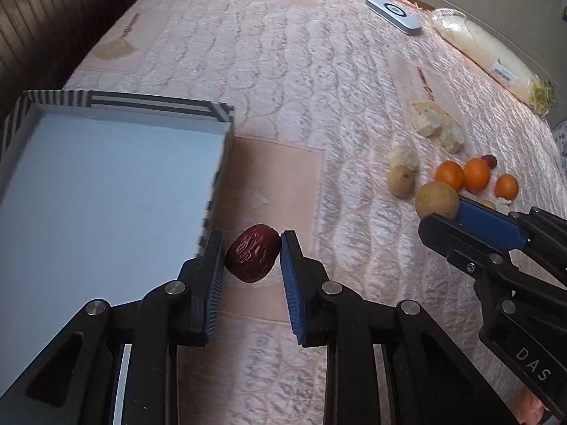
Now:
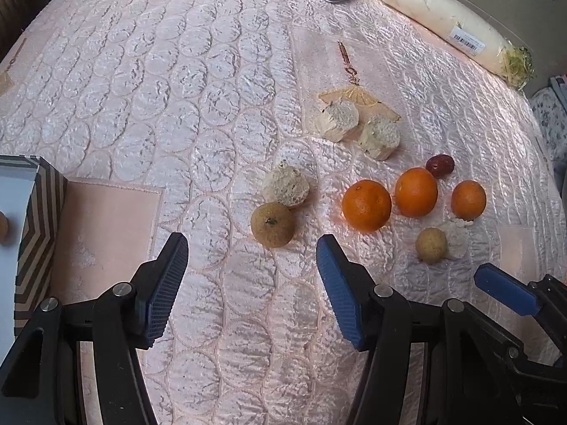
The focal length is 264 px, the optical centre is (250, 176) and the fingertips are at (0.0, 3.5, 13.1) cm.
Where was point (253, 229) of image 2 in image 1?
[389, 182]
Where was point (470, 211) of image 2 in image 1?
[508, 195]
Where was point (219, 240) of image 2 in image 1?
[366, 190]
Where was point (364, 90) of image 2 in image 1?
[437, 104]
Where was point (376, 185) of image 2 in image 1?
[456, 164]
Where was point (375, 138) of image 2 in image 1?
[452, 136]
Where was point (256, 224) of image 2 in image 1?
[393, 178]
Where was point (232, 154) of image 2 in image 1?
[367, 133]
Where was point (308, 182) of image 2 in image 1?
[418, 157]
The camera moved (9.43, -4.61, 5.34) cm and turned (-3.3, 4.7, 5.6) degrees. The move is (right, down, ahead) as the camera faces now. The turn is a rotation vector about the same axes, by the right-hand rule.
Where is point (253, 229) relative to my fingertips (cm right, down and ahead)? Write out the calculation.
Match in image 1: (389, 182)
Lens distortion: too large to triangulate
Depth ≈ 14.1 cm
Right of the camera = (x − centre x) × depth ÷ focal length = (253 − 250) × 14.1 ÷ 264 = 0.2 cm
Down from the camera = (y − centre y) × depth ÷ focal length = (229 − 176) × 14.1 ÷ 264 = 2.8 cm
From the fingertips = (right, down, depth) − fingertips = (0.2, 2.8, 14.1) − (0.0, 3.5, 13.1) = (0.2, -0.7, 1.0) cm
Is that point where the fingertips would close? maybe
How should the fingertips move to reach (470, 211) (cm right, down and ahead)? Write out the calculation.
Match in image 1: (508, 195)
Lens distortion: too large to triangulate
Depth ≈ 15.3 cm
Right of the camera ≈ 17.3 cm
Down from the camera ≈ 2.8 cm
From the fingertips = (right, down, depth) − fingertips = (17.3, 2.8, 15.3) − (0.0, 3.5, 13.1) = (17.3, -0.7, 2.2) cm
Is that point where the fingertips would close? no
